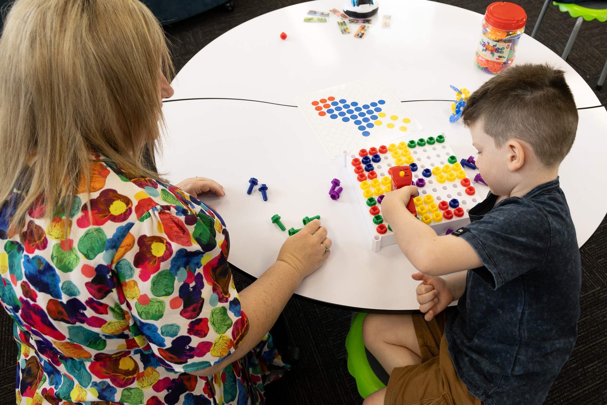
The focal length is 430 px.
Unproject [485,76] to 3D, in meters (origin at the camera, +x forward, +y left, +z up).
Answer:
(1.36, -0.58, 0.40)

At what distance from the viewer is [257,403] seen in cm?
123

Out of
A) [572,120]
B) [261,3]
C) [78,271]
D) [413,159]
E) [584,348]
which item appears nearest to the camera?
[78,271]

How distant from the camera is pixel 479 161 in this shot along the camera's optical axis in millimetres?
940

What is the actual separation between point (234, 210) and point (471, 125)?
59 cm

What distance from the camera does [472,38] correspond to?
1495mm

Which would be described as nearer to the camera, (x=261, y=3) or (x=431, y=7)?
(x=431, y=7)

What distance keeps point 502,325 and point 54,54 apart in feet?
3.06

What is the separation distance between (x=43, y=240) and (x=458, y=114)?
107 cm

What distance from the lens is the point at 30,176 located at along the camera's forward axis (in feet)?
2.26

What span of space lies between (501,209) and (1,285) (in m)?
0.90

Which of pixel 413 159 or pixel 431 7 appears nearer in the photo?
pixel 413 159

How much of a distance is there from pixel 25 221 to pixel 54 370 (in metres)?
0.38

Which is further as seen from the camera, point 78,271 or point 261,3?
point 261,3

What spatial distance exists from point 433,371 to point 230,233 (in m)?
0.56

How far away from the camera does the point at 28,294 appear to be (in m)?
0.69

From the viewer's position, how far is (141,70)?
2.38 feet

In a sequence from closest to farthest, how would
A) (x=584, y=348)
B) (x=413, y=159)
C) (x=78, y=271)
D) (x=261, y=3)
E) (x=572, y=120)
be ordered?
(x=78, y=271), (x=572, y=120), (x=413, y=159), (x=584, y=348), (x=261, y=3)

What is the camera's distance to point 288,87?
4.52ft

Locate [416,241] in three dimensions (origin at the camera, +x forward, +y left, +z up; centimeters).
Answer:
(85, -22, -8)

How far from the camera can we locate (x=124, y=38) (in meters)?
0.69

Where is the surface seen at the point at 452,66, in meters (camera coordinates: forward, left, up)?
(1.40, -0.49, 0.45)

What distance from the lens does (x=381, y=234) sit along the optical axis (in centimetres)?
95
